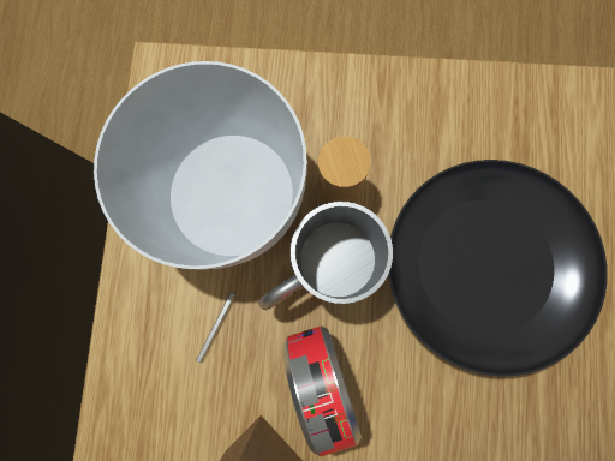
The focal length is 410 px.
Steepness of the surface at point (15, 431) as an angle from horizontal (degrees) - 90 deg
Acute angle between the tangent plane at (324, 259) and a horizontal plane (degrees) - 0 deg
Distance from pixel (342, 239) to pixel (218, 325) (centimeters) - 12.9 centimetres
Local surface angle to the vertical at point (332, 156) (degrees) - 90 deg
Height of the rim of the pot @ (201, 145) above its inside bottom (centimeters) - 9.6 centimetres
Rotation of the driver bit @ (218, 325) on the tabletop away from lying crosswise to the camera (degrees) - 64 deg
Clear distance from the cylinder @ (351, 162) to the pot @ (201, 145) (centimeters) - 0.8 centimetres
